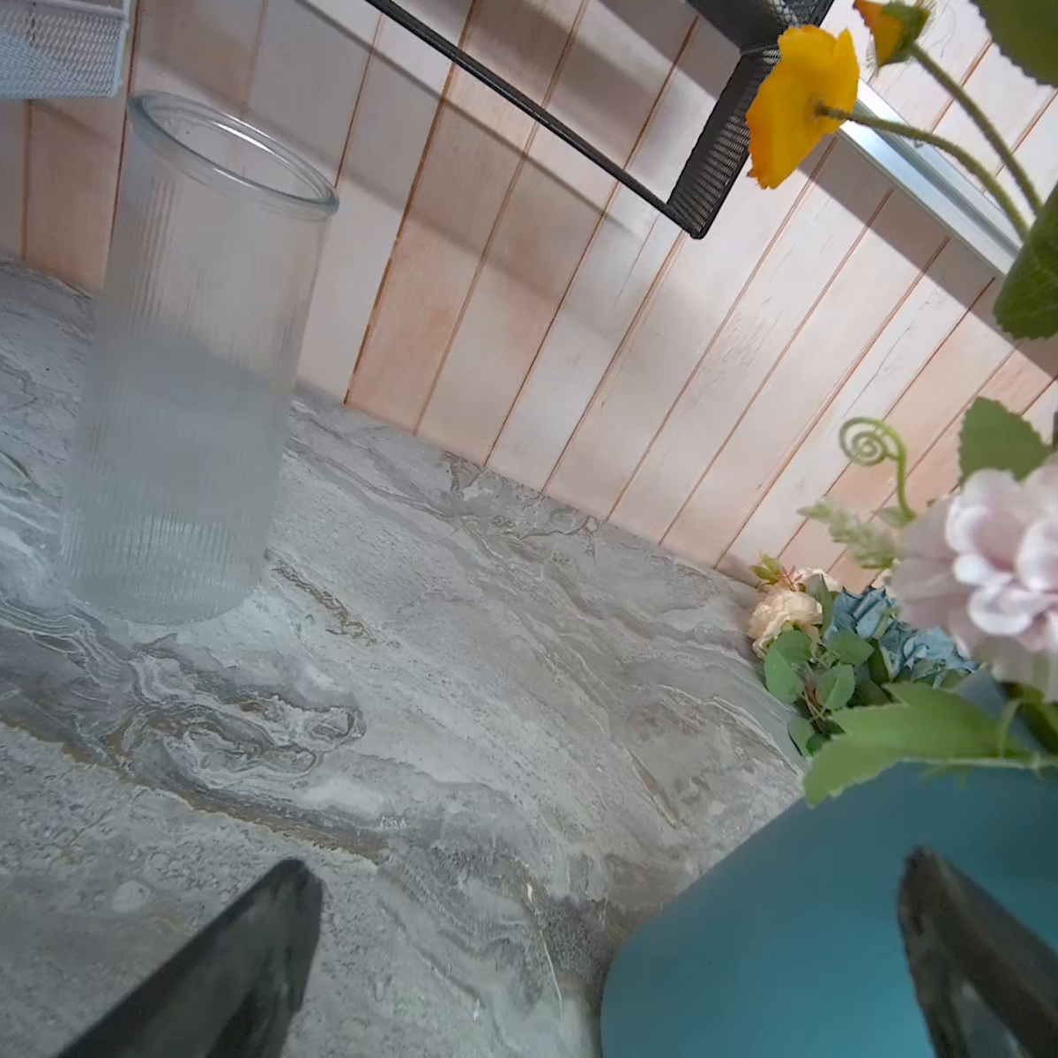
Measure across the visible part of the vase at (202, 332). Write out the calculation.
True span ≈ 21.1 cm
Edges: (155, 622), (238, 120)
Span in pixels = √((238 − 155)² + (622 − 120)²) = 509 px
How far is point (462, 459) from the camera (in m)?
0.538
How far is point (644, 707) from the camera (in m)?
0.427
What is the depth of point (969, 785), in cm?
16.3
